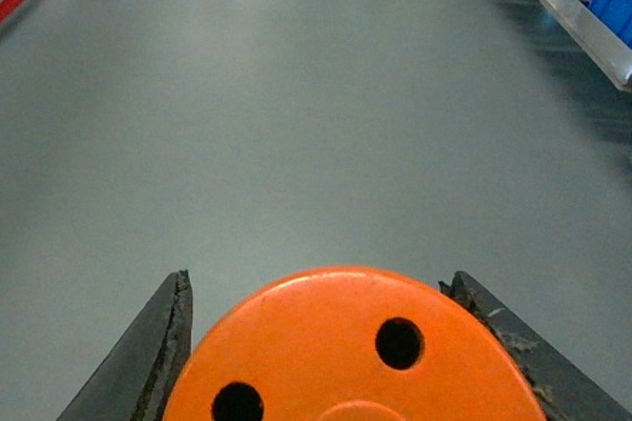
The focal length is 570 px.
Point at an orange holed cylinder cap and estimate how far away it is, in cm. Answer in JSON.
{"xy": [345, 364], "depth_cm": 6.7}
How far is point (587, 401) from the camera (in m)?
0.064
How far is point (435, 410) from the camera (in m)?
0.065
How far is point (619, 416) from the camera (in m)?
0.064
